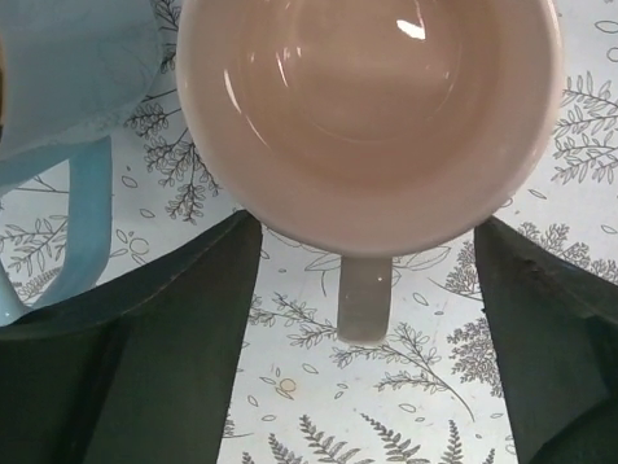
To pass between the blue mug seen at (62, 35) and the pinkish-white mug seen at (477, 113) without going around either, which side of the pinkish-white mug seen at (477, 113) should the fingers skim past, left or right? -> Left.
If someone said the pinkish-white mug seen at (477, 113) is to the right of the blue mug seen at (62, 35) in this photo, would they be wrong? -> No.
